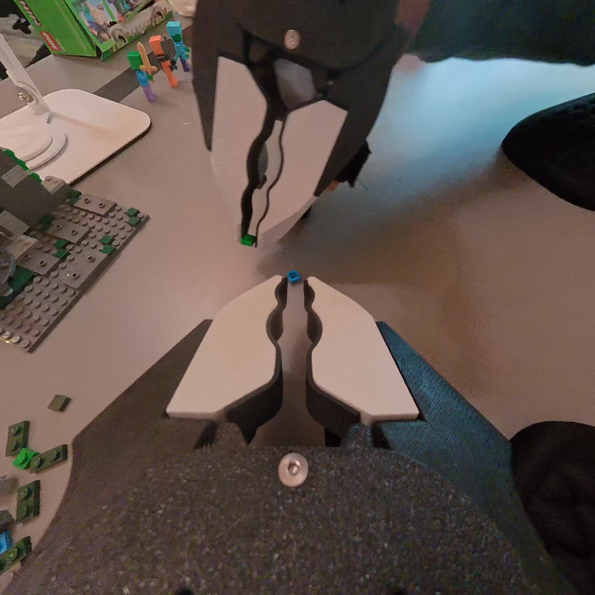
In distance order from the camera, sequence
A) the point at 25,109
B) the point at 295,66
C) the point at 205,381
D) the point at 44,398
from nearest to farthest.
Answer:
the point at 205,381
the point at 295,66
the point at 44,398
the point at 25,109

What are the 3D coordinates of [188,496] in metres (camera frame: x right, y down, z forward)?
(-0.020, 0.036, 0.045)

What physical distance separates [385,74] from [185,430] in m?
0.152

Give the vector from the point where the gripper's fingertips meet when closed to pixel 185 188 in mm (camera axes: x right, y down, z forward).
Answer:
(-104, -93, 92)

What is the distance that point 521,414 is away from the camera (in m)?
0.142

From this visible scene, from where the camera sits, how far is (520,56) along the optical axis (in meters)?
0.187

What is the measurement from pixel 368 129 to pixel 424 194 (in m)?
0.132

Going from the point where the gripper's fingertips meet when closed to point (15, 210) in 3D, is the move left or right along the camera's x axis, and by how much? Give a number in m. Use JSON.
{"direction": "left", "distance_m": 0.220}

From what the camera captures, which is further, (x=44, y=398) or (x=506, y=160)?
(x=506, y=160)

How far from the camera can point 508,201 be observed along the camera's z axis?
21.7 centimetres

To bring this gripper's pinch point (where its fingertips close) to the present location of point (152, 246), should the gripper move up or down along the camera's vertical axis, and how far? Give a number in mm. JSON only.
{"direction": "up", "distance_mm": 33}

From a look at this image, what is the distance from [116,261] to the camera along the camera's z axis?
0.198 m

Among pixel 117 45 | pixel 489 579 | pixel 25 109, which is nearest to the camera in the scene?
pixel 489 579

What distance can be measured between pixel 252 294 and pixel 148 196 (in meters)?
0.194

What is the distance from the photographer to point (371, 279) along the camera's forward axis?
0.185m

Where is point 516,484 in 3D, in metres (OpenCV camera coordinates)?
(0.102, 0.087, 0.116)

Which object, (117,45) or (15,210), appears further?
(117,45)

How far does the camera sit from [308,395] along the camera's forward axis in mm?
74

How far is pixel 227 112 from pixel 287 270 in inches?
3.99

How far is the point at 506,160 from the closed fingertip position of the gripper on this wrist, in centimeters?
25.8

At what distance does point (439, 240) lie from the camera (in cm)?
20.0

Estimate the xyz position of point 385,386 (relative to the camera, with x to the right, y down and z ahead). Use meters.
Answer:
(0.025, 0.025, 0.071)

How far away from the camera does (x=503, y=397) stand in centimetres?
14.6

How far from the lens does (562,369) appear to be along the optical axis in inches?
5.99

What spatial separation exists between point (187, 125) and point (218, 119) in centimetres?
20.4

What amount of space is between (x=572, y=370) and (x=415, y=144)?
231 millimetres

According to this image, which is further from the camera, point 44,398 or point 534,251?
point 534,251
